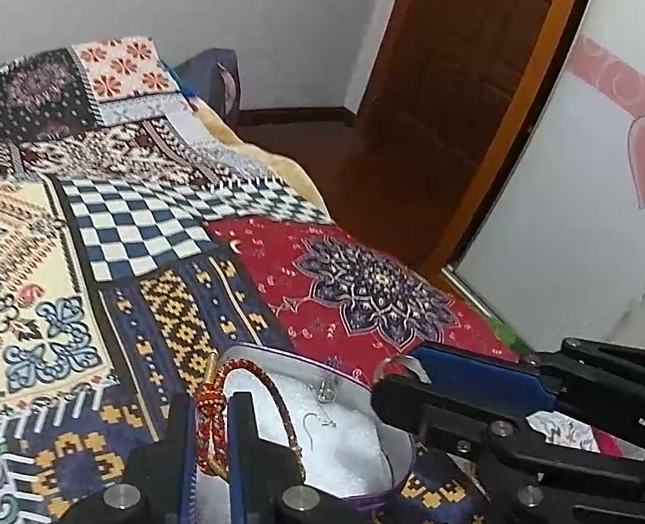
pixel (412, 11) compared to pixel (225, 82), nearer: Pixel (225, 82).
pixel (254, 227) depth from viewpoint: 334 millimetres.
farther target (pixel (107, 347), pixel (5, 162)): Pixel (5, 162).
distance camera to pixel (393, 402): 147 millimetres.
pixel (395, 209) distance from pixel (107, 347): 1677 millimetres.
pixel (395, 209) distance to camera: 1822 millimetres.
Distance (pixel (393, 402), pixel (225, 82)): 1375 millimetres.
